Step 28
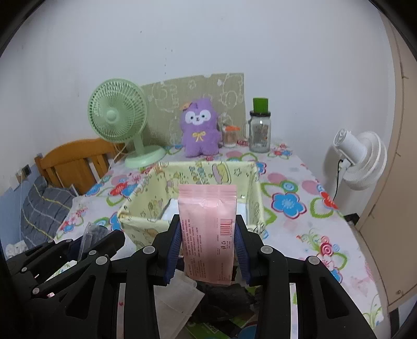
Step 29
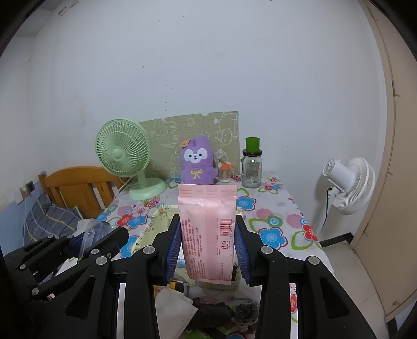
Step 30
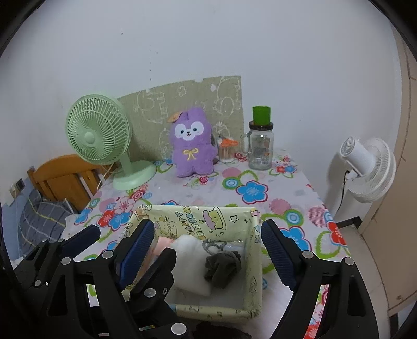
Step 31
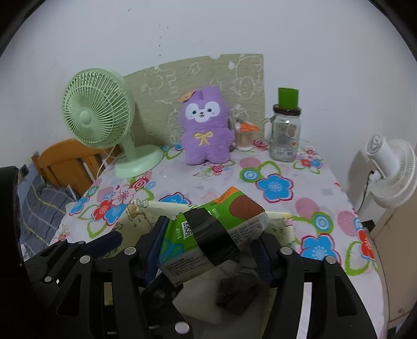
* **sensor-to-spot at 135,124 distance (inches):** 20.1
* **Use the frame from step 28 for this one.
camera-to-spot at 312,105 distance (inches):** 20.9
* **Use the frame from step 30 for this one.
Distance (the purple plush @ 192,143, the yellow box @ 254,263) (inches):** 14.4
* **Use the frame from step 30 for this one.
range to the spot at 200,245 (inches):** 9.4
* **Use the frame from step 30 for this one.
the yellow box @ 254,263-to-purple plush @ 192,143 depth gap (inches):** 11.7
